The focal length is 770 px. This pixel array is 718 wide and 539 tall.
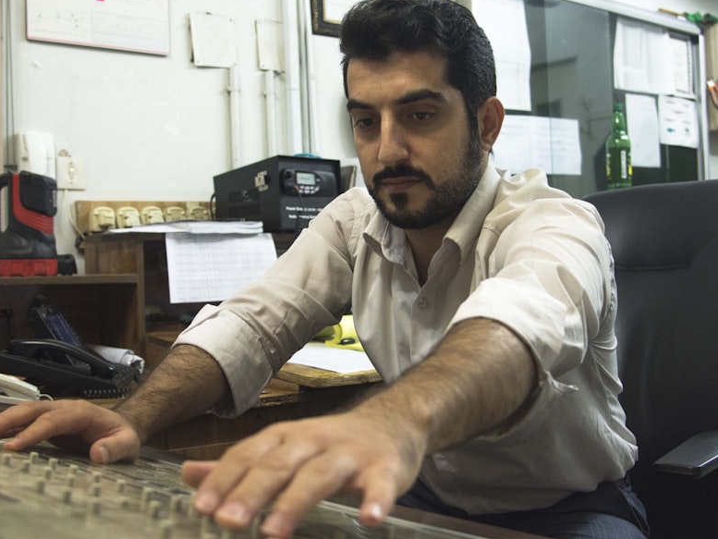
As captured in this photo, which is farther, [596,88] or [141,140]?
[596,88]

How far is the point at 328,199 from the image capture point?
6.44 ft

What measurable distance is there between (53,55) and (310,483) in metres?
1.88

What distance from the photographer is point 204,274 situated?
1727mm

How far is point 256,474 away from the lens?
1.51 feet

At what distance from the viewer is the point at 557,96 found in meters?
3.05

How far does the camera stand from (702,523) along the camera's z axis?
106 cm

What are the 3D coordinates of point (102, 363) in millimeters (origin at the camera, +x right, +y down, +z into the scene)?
(-471, 173, 1412)

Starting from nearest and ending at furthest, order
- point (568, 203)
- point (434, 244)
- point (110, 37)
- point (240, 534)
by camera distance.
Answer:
point (240, 534) < point (568, 203) < point (434, 244) < point (110, 37)

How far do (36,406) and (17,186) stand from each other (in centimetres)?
97

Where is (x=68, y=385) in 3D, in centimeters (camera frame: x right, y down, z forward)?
(-53, 21, 140)

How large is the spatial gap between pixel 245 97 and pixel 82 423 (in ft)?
5.50

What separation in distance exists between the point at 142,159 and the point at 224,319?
3.79 feet

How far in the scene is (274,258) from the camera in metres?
1.83

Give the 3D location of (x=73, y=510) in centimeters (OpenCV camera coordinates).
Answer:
(-18, 15, 48)

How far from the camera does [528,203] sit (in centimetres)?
107

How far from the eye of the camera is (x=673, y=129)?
343 cm

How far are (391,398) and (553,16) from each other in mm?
2794

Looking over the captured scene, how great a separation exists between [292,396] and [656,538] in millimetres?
643

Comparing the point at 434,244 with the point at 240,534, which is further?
the point at 434,244

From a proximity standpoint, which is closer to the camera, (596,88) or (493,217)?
(493,217)

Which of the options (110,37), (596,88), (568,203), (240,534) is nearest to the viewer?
(240,534)

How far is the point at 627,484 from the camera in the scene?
114cm
